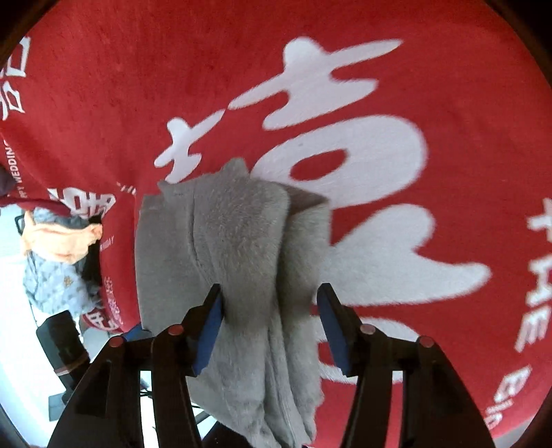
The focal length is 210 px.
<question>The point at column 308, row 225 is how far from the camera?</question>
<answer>That's 5.2in.</answer>
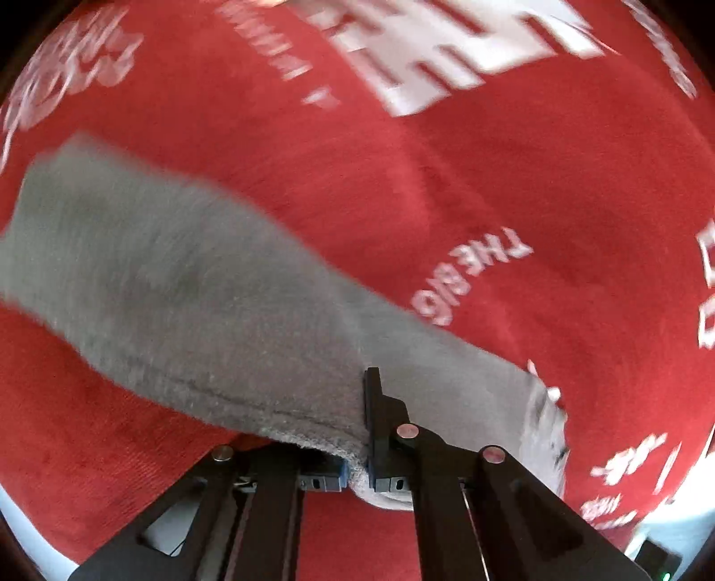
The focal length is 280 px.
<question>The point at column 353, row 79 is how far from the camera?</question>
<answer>That's 9.6in.</answer>
